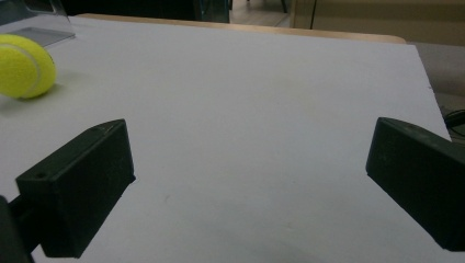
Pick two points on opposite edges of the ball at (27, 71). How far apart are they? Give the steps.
Physical size ≈ 6.2 cm
Endpoints: (27, 38), (27, 98)
Size in the image = 98 - 38 = 60 px
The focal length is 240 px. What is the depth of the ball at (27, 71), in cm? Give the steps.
Distance from the camera = focal length × physical size / size in the image = 240 × 6.2 / 60 = 24.8 cm
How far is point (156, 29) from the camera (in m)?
0.454
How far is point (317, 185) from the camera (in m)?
0.156
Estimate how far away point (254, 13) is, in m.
3.038
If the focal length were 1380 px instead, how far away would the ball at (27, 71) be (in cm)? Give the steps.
Distance from the camera = focal length × physical size / size in the image = 1380 × 6.2 / 60 = 142.6 cm
